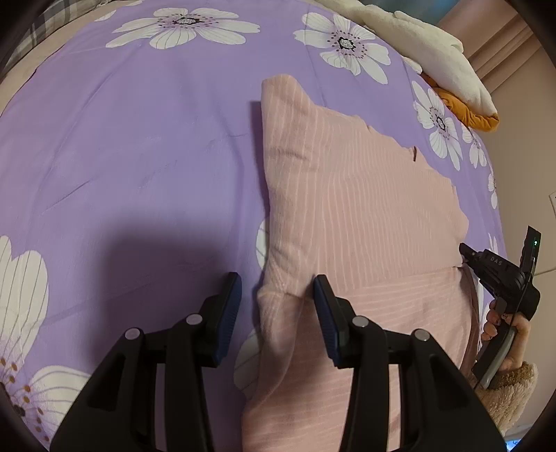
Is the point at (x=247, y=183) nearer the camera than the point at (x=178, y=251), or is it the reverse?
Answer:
The point at (x=178, y=251).
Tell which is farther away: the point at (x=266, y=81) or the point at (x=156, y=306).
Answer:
The point at (x=266, y=81).
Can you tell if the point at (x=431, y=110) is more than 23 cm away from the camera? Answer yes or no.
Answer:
Yes.
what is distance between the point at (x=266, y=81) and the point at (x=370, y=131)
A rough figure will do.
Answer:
14 cm.
